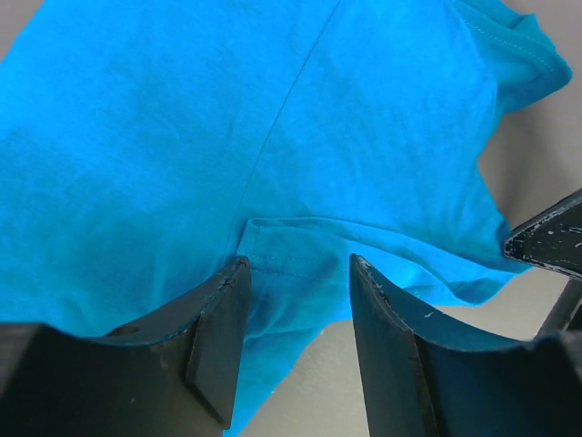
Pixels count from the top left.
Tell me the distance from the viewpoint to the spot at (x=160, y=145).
About 13.8 cm from the camera.
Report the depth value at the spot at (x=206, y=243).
14.4 cm from the camera.
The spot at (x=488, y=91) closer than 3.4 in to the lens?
no
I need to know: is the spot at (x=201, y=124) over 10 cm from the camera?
yes
